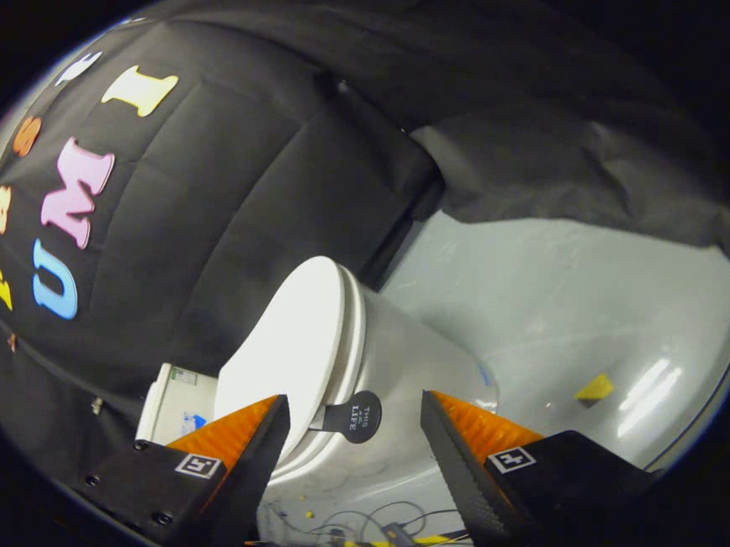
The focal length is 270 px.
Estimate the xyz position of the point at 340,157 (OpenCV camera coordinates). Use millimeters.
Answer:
(-78, -435, 807)

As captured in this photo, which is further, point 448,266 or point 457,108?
point 448,266

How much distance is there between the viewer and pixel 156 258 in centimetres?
69.3

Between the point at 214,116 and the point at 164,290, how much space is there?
67.9 centimetres

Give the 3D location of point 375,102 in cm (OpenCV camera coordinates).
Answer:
(3.9, -63.2, 69.8)

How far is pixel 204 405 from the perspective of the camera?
47.2 cm

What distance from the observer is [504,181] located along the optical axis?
67.8 cm

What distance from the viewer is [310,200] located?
83.7 cm

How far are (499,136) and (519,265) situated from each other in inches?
15.29

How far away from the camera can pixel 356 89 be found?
68.2 cm

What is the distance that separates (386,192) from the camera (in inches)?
36.72

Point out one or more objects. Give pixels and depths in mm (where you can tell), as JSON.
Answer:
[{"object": "grey floor", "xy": [568, 308], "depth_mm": 402}, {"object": "yellow scrap", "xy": [595, 387]}, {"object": "white tank", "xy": [172, 405], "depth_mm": 415}, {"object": "white toilet", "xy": [400, 367]}, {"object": "black cloth wall", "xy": [214, 224], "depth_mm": 741}]

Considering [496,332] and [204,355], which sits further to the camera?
[204,355]

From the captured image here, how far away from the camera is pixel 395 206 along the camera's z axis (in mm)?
975

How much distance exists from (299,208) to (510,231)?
2.087 feet

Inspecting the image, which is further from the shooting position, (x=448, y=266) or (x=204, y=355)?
(x=204, y=355)

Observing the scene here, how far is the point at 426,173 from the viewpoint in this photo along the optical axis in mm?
952

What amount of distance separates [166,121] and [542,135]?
1032mm
